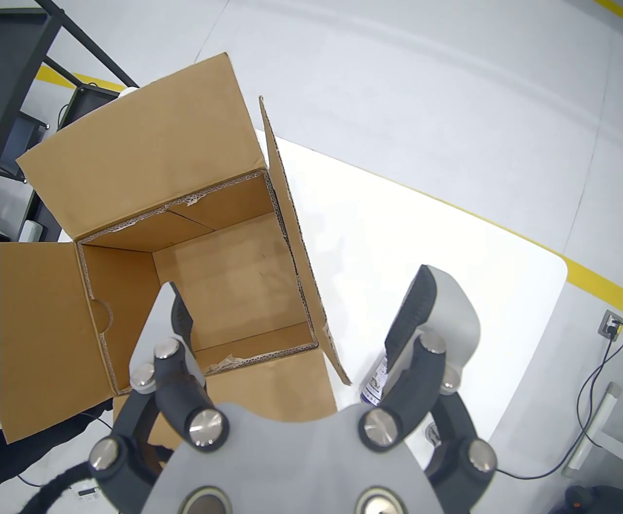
Estimate the camera's range to the spot at (558, 194). Answer in centimeters.
~99.1 cm
Which one is less deep in the scene, the spot at (526, 44) or the spot at (211, 169)?
The spot at (211, 169)
distance from the spot at (515, 188) to the spot at (173, 50) in centimeters?
~187.6 cm
Do you think the spot at (173, 50) or the spot at (470, 250) is closer to the camera?
The spot at (470, 250)
distance from camera to the spot at (515, 188) in centimeters?
~101.2 cm
The spot at (470, 250) from the spot at (392, 101), distance in centimeters?
~99.5 cm
Give me the depth of the spot at (392, 101). Answer in centimeters.
~108.5 cm
